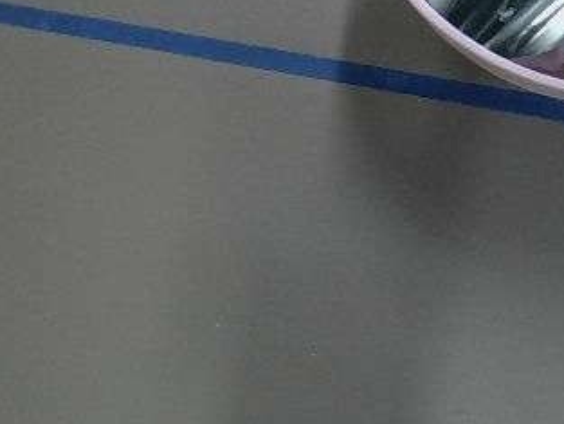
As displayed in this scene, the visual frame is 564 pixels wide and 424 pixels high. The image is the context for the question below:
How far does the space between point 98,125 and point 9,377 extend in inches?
4.98

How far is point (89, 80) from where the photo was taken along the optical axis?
0.412 metres

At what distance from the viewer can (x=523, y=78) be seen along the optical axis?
275mm

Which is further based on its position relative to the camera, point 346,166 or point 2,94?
point 2,94

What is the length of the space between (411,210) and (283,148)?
0.214 feet

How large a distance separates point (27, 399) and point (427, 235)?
0.203 meters

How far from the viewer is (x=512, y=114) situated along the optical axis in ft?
1.198

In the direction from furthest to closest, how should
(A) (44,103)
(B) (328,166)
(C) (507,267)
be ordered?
1. (A) (44,103)
2. (B) (328,166)
3. (C) (507,267)

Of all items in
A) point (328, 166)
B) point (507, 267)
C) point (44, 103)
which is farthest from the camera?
point (44, 103)

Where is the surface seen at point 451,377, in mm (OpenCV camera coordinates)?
(74, 73, 358)

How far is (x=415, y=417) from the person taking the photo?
0.359 metres

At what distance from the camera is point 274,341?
1.238ft

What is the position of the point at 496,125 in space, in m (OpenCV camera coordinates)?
(0.095, -0.038, 0.366)

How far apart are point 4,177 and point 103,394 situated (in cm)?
11.4

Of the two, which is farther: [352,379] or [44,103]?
[44,103]

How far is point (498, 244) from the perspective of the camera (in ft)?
1.181

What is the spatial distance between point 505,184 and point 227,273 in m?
0.132

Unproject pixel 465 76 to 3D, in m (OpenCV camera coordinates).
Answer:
(0.082, -0.060, 0.373)

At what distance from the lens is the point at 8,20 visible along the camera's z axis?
0.424 metres

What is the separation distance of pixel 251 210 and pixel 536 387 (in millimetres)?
150

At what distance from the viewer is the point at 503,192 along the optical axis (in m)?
0.362

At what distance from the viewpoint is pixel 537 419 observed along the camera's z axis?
13.66 inches

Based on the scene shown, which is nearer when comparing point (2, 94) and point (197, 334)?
point (197, 334)
